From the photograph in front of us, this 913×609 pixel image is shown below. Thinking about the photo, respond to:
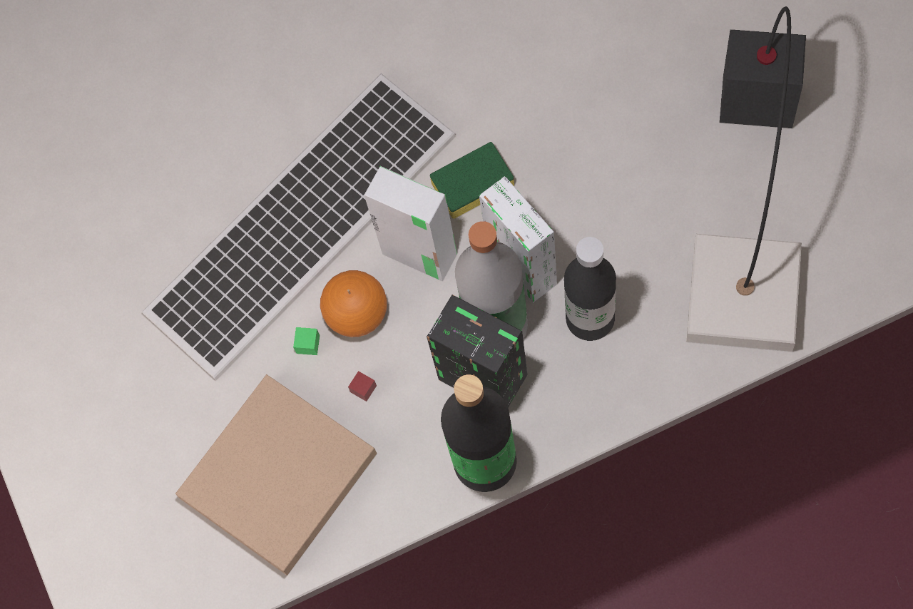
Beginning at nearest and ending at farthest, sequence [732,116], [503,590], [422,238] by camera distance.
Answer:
[422,238] < [732,116] < [503,590]

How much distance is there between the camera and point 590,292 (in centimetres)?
203.9

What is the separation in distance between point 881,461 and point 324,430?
1.00 meters

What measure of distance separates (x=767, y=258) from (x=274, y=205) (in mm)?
615

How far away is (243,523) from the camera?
2.11 meters

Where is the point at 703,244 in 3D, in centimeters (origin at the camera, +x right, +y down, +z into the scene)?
(30.0, -7.2, 217.8)

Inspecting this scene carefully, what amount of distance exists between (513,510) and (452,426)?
832 mm

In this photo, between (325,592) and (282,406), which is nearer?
(282,406)

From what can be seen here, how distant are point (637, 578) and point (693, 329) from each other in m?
0.68

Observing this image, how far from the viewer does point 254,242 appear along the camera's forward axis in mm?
2240

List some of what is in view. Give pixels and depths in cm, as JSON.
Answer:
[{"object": "bottle", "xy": [492, 277], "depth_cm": 198.1}, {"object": "box", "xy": [277, 474], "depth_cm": 212.7}]

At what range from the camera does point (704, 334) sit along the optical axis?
214.1 cm

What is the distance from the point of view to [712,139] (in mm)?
2261

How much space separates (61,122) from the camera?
7.661 ft

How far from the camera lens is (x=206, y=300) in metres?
2.22

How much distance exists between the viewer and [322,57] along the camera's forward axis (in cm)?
233.9

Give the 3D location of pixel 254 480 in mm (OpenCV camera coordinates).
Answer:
(-239, 209, 2127)

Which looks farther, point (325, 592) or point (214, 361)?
point (325, 592)
